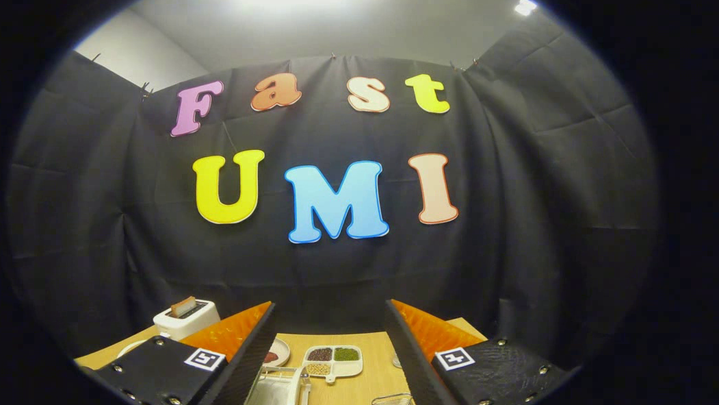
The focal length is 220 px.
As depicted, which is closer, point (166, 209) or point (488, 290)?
point (166, 209)

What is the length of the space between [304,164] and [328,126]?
0.633 ft

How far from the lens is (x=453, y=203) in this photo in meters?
0.819

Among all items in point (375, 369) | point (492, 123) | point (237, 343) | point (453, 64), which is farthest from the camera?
point (453, 64)

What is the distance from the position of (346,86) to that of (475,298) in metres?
1.157

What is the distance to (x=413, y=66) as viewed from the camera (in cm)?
88.4

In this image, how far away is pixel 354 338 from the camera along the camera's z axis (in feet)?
1.954

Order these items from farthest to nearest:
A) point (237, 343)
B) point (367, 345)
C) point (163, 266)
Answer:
point (163, 266) → point (367, 345) → point (237, 343)

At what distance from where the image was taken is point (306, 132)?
2.564 ft

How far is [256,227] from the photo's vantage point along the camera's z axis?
0.724 m

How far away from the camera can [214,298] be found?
66.5 cm

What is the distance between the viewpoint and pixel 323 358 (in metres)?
0.454

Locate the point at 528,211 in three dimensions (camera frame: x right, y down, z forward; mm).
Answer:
(657, 25, 683)

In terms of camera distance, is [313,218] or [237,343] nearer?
[237,343]

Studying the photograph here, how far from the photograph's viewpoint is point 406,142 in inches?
32.44

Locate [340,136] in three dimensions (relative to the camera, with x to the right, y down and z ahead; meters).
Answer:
(-0.066, -0.279, 0.795)

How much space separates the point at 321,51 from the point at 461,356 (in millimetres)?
1244

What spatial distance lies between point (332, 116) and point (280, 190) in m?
0.377

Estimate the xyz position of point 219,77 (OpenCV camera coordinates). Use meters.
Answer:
(-0.647, -0.716, 0.761)

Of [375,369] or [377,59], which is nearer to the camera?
[375,369]

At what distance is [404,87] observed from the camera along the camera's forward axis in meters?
0.858

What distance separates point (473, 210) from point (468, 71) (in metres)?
0.853

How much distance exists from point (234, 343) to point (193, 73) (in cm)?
141.2
